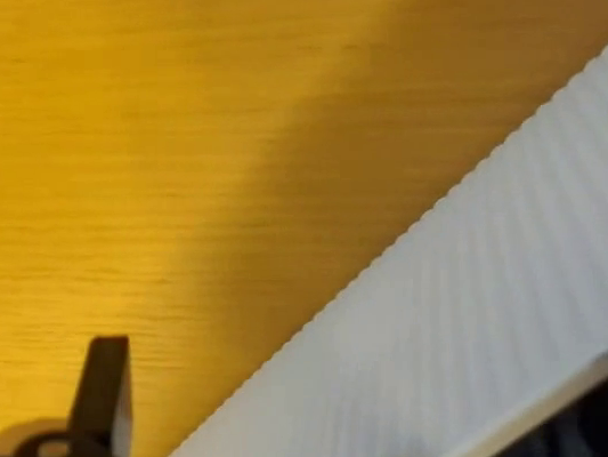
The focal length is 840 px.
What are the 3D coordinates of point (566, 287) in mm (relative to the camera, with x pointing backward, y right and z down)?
(-162, 48, 11)

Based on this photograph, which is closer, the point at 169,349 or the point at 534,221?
the point at 534,221

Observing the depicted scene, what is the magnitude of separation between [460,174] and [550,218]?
0.10m

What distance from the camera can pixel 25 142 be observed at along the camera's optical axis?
318 millimetres

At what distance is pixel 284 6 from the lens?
0.937ft

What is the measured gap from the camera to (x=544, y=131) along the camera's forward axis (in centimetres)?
25.9

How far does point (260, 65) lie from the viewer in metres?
0.29

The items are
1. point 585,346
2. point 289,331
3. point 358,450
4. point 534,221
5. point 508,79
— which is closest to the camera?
point 585,346

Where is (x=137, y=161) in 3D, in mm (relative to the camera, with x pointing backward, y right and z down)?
(-315, -63, -25)

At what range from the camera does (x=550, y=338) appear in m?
0.15

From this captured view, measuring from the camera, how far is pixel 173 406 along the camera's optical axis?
355 mm

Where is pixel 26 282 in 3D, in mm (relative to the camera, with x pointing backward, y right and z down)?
(-342, -117, 23)

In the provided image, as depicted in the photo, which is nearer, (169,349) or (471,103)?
(471,103)

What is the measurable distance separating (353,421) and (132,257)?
0.16 m

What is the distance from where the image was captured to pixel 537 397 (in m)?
0.14

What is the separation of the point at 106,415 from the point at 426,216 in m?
0.19

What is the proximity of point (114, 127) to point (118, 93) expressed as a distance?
0.01 metres

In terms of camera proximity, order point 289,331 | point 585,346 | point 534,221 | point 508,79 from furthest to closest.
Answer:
point 289,331
point 508,79
point 534,221
point 585,346

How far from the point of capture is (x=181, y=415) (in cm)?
35.6

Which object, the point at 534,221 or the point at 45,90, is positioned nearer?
the point at 534,221

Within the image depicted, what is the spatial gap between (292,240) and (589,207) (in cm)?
14.8

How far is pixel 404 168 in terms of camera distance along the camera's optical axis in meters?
0.30

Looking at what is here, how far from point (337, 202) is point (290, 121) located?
34 mm
